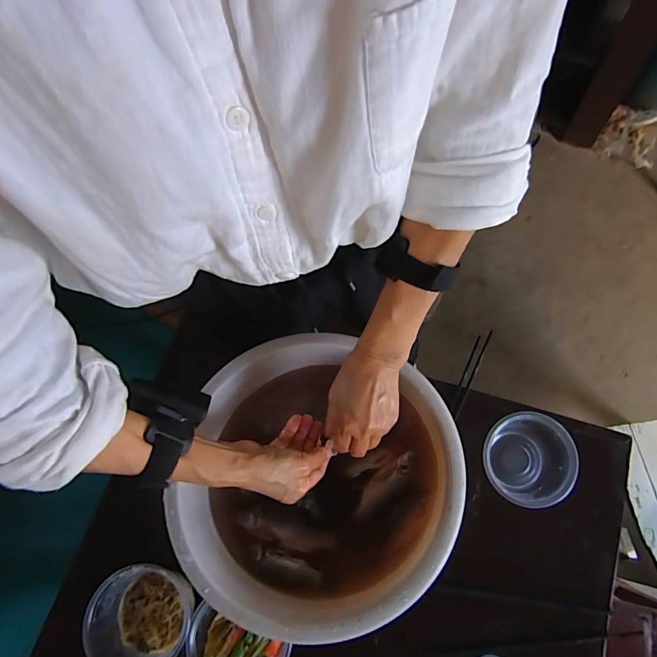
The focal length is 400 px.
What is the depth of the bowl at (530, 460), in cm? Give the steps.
Endpoints: (531, 411), (531, 509)
Real span ≈ 12.8 cm
Apparent span = 509 - 411 = 98 px
Distance from the camera = focal length · real span / apparent span = 400 · 12.8 / 98 = 52.2 cm
